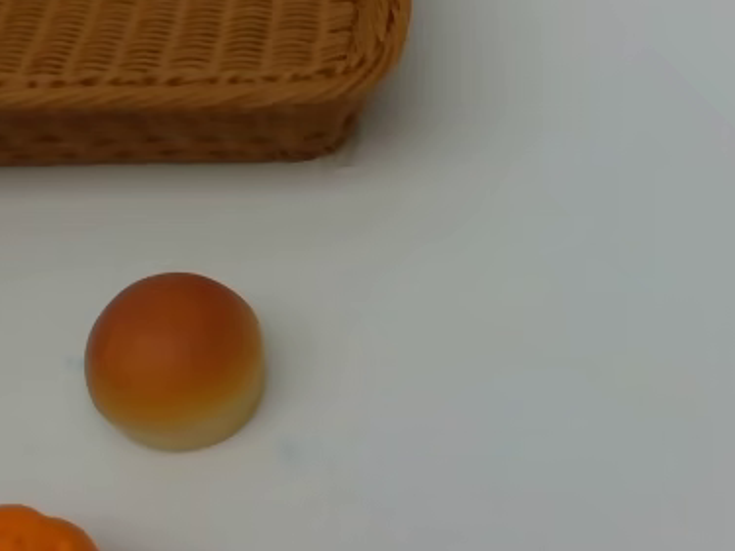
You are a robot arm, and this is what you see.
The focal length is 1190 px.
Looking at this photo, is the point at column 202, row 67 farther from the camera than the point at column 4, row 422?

yes

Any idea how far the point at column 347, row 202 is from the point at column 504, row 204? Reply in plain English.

Somewhere around 0.070 m.

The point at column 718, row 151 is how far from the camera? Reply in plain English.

0.530 m or so.

